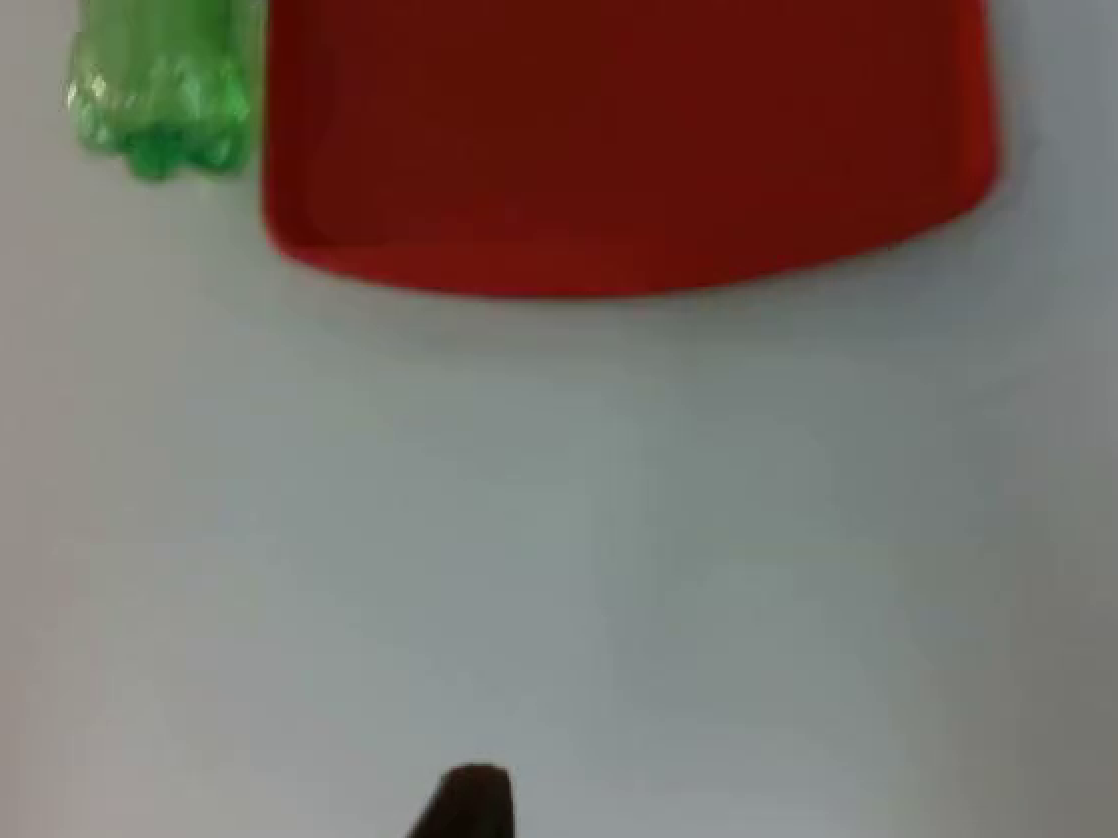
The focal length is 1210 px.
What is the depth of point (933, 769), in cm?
36.5
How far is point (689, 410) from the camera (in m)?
0.403
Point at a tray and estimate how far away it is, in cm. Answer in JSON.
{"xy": [627, 138], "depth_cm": 42.5}
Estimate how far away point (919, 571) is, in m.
0.377
